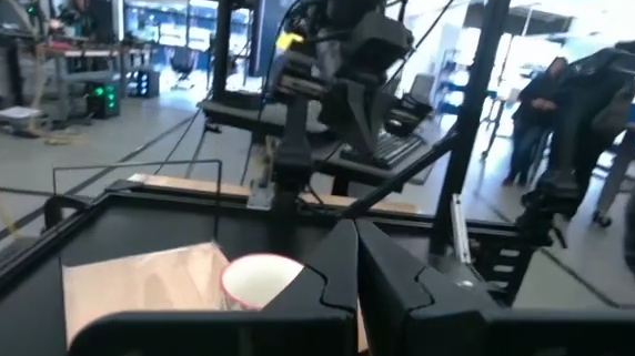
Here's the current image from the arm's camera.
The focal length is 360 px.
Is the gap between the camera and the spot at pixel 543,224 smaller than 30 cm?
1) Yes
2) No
2
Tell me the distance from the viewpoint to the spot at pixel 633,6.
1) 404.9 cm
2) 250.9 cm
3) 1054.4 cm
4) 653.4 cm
1
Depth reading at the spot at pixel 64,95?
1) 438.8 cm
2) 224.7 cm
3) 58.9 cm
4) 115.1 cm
1
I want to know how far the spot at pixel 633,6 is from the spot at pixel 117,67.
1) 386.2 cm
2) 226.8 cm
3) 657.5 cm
3
